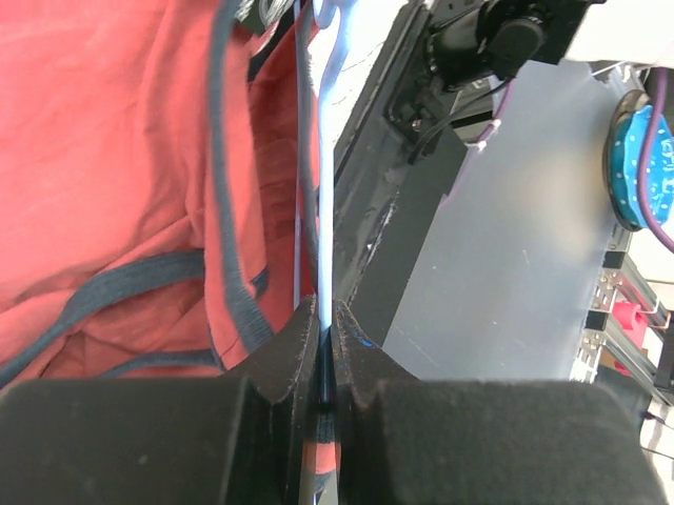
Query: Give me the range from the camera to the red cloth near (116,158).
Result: 23.4 centimeters
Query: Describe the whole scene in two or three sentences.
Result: A wrist or gripper camera looks out past two dark jaws at the bottom of the view, with a thin pale blue strip running up from between them. A rumpled red fabric item with dark grey trim fills the left side. On the right are a smooth grey surface, black mechanical parts, a purple cable and a round blue object near some metal framing.
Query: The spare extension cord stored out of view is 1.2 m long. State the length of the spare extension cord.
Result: 1.2 m
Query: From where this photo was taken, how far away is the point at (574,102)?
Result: 58.3 centimeters
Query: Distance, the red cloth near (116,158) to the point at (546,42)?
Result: 32.3 centimeters
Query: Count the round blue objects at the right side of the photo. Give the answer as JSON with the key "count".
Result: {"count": 1}
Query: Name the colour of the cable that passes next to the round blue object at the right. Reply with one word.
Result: Purple
